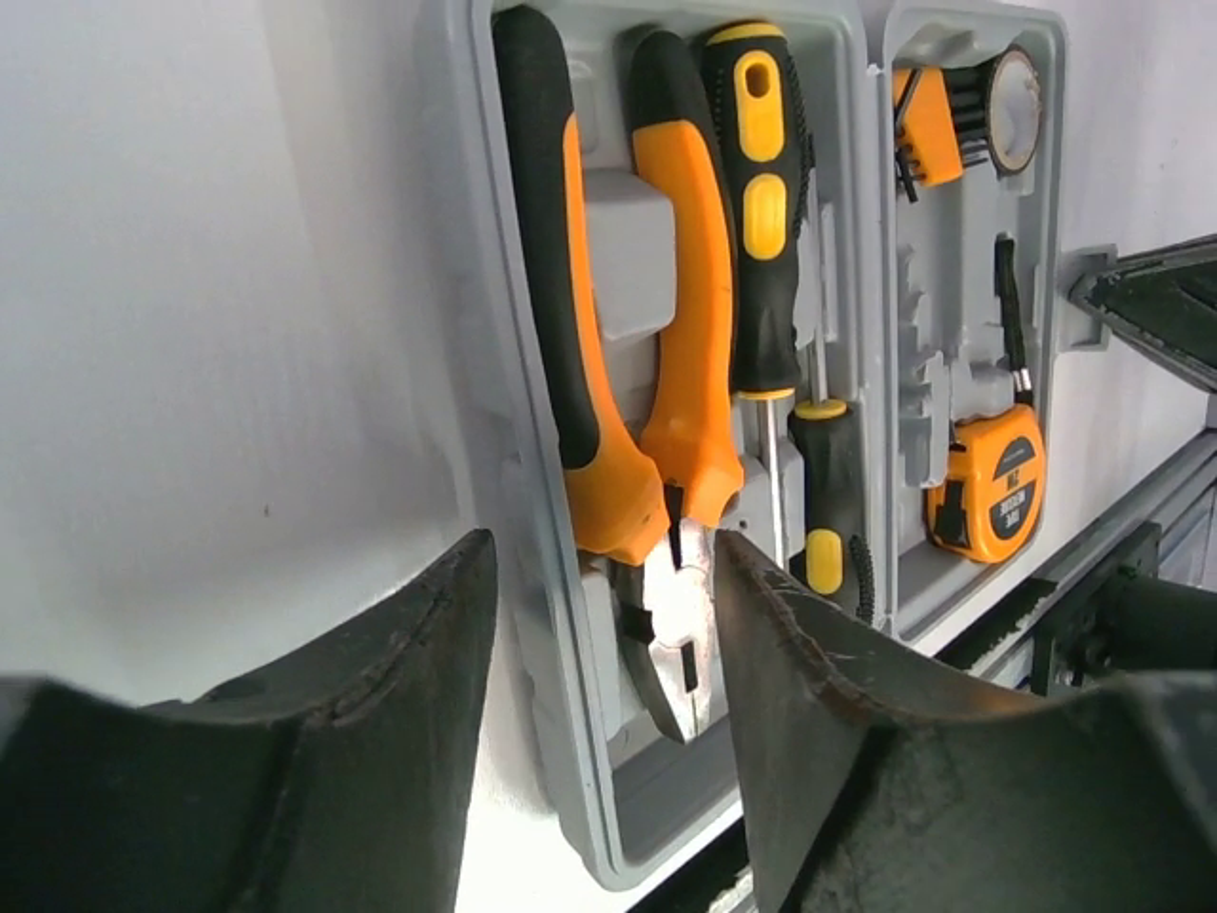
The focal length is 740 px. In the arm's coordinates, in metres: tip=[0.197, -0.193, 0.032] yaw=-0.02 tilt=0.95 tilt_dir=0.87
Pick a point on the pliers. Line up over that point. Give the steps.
Pliers: pixel (649, 499)
Where the gripper would land: (599, 548)
Offset right in the picture ≈ 0.010 m
Offset up in the picture ≈ 0.009 m
Picture right, in the arm's axes = (cos(yaw), sin(yaw)) = (cos(-0.02), sin(-0.02)) = (1.000, -0.020)
Picture up, in the arm's axes = (-sin(yaw), cos(yaw)) = (0.020, 1.000)
Move = offset right × picture right + offset up × picture up = 0.010 × (1.000, -0.020) + 0.009 × (0.020, 1.000) = (0.010, 0.009) m
Goal = tip + move = (0.197, -0.193) + (0.010, 0.009) = (0.207, -0.184) m
Length of the move = √(0.010² + 0.009²) = 0.013 m
Already lined up (within 0.02 m)? 0.013 < 0.02, so yes
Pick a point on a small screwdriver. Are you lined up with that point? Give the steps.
Small screwdriver: pixel (750, 77)
Where the gripper would land: (599, 548)
Offset right in the picture ≈ 0.042 m
Offset up in the picture ≈ 0.097 m
Picture right, in the arm's axes = (cos(yaw), sin(yaw)) = (cos(-0.02), sin(-0.02)) = (1.000, -0.020)
Picture up, in the arm's axes = (-sin(yaw), cos(yaw)) = (0.020, 1.000)
Move = offset right × picture right + offset up × picture up = 0.042 × (1.000, -0.020) + 0.097 × (0.020, 1.000) = (0.044, 0.096) m
Goal = tip + move = (0.197, -0.193) + (0.044, 0.096) = (0.241, -0.097) m
Length of the move = √(0.044² + 0.096²) = 0.106 m
Lined up (within 0.02 m)? 0.106 ≥ 0.02, so no
